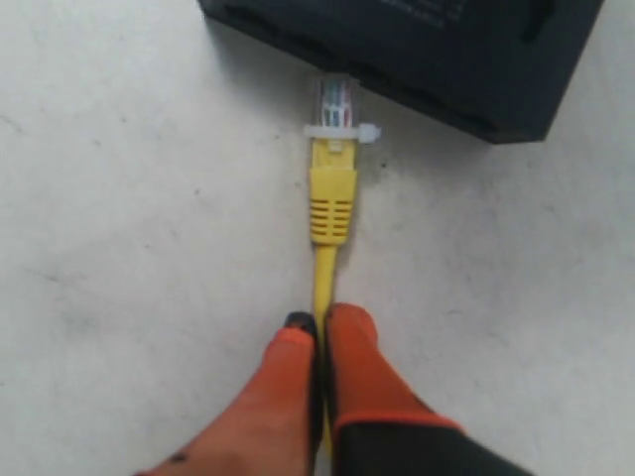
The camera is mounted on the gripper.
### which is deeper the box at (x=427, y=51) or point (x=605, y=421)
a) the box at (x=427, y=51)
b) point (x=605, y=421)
b) point (x=605, y=421)

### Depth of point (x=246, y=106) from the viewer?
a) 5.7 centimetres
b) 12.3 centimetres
b) 12.3 centimetres

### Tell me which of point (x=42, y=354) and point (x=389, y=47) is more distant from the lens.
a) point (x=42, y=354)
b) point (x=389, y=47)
a) point (x=42, y=354)

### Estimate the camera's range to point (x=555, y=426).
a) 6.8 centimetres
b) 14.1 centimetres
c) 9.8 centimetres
b) 14.1 centimetres

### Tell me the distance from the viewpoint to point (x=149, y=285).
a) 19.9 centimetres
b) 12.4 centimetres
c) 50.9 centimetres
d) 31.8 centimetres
b) 12.4 centimetres

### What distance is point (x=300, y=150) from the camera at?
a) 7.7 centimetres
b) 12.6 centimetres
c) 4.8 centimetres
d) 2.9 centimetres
b) 12.6 centimetres

